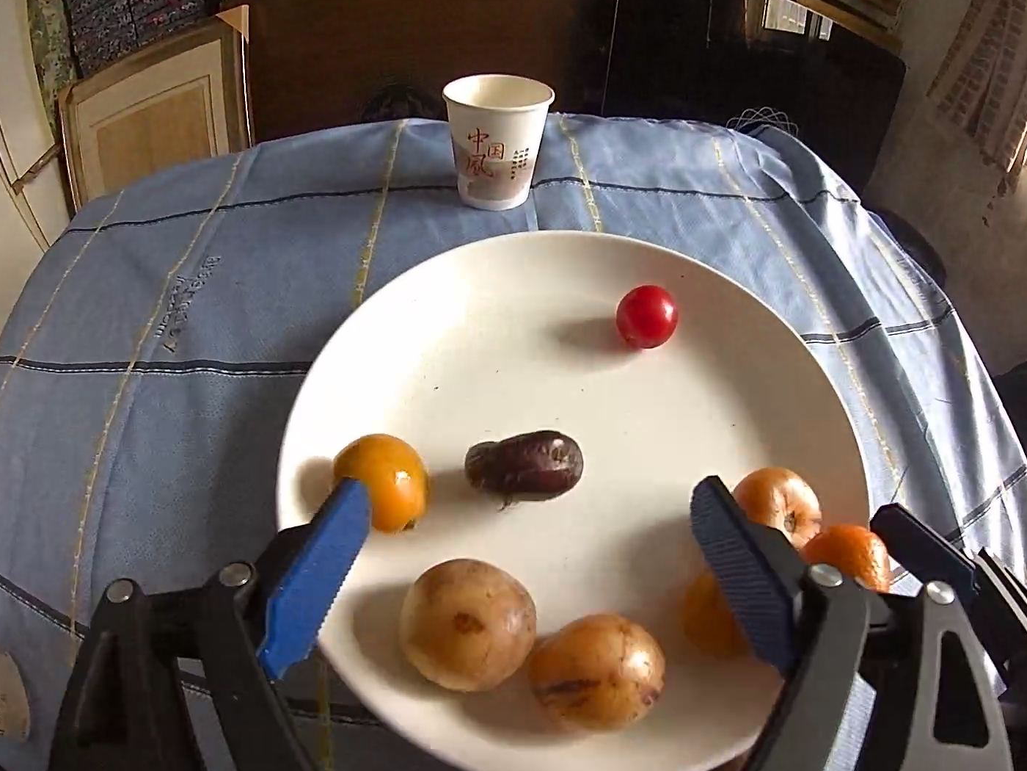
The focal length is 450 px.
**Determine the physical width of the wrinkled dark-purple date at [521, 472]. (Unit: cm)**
2.5 centimeters

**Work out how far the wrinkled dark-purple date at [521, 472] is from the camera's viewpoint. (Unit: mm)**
160 millimeters

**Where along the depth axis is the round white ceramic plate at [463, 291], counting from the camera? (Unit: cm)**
22.3 centimeters

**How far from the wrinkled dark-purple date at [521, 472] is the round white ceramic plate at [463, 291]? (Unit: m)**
0.103 meters

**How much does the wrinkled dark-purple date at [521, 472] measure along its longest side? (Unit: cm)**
4.5 centimeters

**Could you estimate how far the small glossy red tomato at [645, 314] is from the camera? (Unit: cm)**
21.6 centimeters

